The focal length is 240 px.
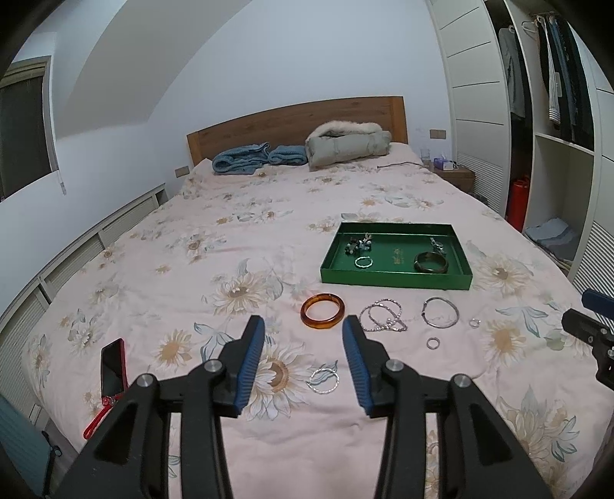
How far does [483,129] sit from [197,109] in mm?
2316

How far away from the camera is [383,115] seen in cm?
154.7

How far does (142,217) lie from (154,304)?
5.738ft

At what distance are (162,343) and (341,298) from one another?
35.5cm

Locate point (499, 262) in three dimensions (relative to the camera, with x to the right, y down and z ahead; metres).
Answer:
(0.436, 0.009, 0.393)

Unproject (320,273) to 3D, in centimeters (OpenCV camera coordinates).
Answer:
(3.2, 2.9, 46.1)

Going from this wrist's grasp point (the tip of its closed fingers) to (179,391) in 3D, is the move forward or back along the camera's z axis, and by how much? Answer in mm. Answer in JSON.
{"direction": "back", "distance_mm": 64}

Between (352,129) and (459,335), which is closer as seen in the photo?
(459,335)

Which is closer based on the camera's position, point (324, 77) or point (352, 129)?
point (352, 129)

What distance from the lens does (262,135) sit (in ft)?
5.642

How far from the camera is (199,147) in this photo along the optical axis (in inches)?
70.67

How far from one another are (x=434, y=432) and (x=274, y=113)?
2.021 m

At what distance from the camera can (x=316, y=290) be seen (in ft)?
1.474

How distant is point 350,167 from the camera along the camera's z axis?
4.276ft

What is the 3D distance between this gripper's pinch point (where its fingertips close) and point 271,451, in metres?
0.214

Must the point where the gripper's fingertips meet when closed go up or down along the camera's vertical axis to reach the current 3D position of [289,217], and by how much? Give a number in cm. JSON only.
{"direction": "up", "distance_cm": 17.7}

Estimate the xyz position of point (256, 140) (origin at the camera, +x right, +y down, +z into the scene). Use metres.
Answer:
(-0.391, -0.974, 1.742)

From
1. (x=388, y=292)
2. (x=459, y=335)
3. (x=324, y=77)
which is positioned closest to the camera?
(x=459, y=335)

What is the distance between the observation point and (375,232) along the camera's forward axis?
1.972 ft

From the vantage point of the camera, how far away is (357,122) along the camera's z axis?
1.603 m

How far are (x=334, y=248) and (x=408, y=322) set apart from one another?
261 millimetres

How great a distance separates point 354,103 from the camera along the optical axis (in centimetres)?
152.6

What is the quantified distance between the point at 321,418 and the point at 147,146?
2500 millimetres

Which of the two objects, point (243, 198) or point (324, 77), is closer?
point (243, 198)

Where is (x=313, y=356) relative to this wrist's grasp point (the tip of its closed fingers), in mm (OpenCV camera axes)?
(14, 107, 195)

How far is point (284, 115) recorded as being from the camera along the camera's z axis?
5.341 ft

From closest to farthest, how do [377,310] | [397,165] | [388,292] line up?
[377,310] < [388,292] < [397,165]
